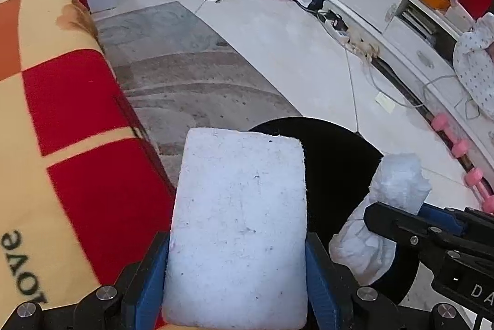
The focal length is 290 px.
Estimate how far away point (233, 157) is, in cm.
12.2
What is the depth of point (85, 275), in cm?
14.7
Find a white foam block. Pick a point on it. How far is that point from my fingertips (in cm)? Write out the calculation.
Where the fingertips would meet: pixel (235, 246), depth ≈ 13.1 cm
White foam block: pixel (236, 273), depth ≈ 10.3 cm
Ahead = object depth − fingertip depth = 10.3 − 13.1 = -2.8 cm
Right of the fingertips ≈ 0.0 cm
Down from the fingertips ≈ 0.3 cm
Distance = √(ahead² + right² + down²) = √((-2.8)² + 0.0² + 0.3²) = 2.8 cm
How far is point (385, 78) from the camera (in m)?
1.282
